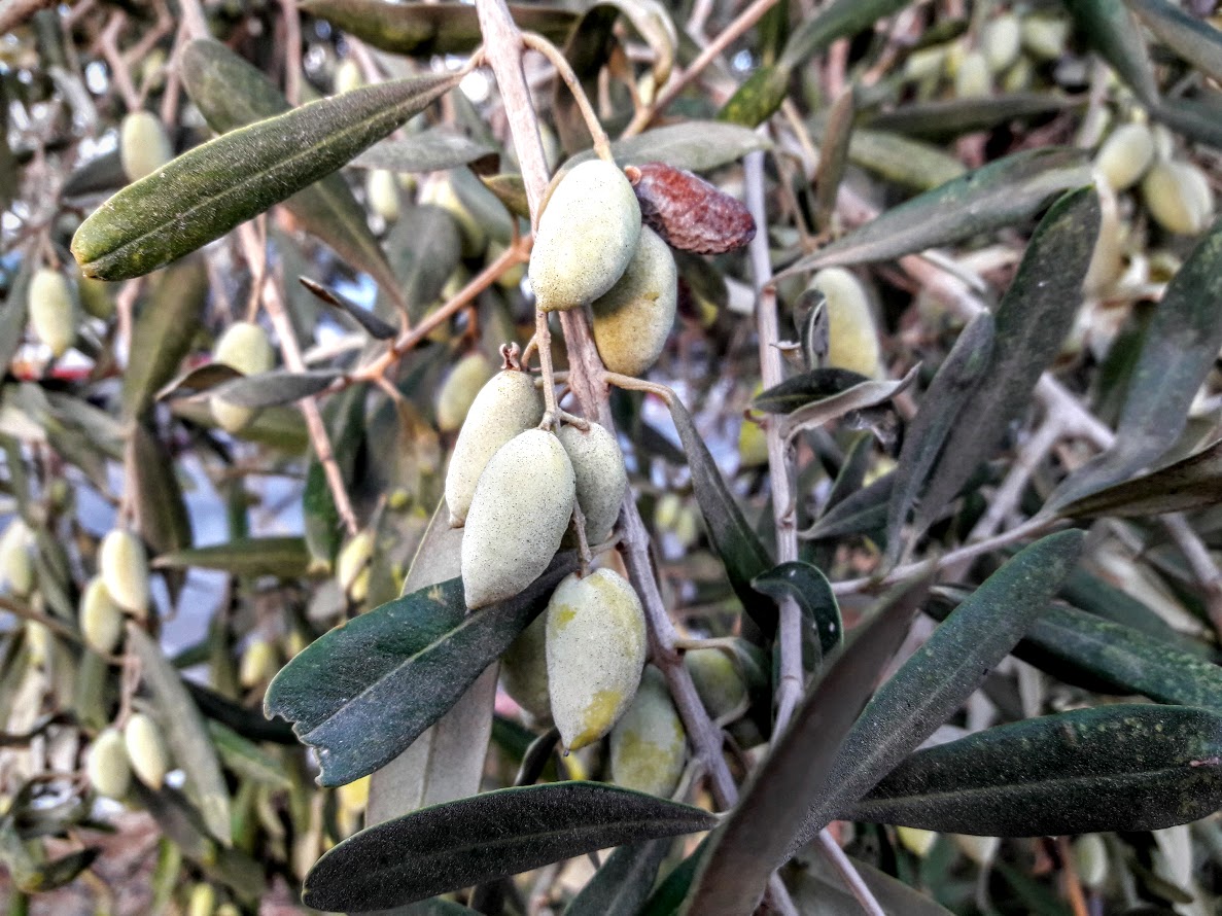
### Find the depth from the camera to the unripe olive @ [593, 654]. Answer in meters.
It's about 0.147 meters away.

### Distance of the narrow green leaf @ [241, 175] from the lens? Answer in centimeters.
About 15.9 centimeters.

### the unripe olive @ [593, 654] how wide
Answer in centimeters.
Around 1.2 centimeters across.

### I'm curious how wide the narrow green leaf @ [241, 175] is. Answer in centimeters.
I'd say 1.1 centimeters.

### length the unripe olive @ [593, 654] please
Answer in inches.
Estimated 0.9 inches.

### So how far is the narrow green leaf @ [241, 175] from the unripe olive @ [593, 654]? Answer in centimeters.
Roughly 7.8 centimeters.

